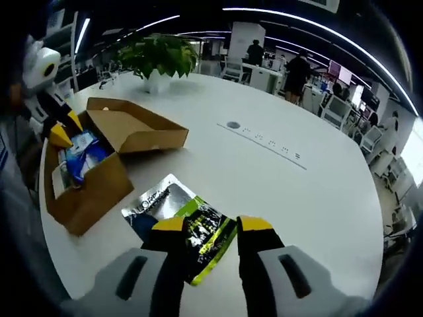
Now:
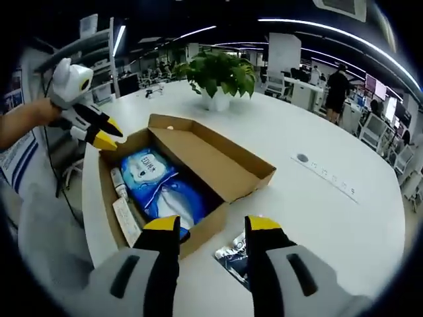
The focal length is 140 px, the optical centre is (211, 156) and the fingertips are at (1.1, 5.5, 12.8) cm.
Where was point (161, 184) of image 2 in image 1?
[85, 151]
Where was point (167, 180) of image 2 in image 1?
[89, 147]
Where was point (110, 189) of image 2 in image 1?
[54, 164]
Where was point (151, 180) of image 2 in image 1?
[81, 151]
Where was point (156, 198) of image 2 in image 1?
[82, 164]
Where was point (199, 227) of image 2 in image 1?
[93, 174]
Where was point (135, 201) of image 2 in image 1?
[69, 170]
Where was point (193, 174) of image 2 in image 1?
[105, 138]
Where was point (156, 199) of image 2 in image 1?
[82, 165]
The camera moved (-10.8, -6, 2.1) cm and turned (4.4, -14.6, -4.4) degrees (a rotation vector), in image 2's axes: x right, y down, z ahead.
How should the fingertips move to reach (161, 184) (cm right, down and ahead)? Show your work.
Same point in image 1: (85, 151)
Lens distortion: too large to triangulate
Depth ≈ 23.7 cm
Right of the camera ≈ -9.1 cm
Down from the camera ≈ 5.1 cm
From the fingertips = (right, down, depth) − fingertips = (-9.1, 5.1, 23.7) − (1.1, 5.5, 12.8) = (-10.2, -0.4, 10.9) cm
Between the fingers? no
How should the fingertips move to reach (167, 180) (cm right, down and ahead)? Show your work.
Same point in image 1: (89, 147)
Lens distortion: too large to triangulate
Depth ≈ 24.3 cm
Right of the camera ≈ -8.1 cm
Down from the camera ≈ 4.5 cm
From the fingertips = (right, down, depth) − fingertips = (-8.1, 4.5, 24.3) − (1.1, 5.5, 12.8) = (-9.2, -1.0, 11.5) cm
Between the fingers? no
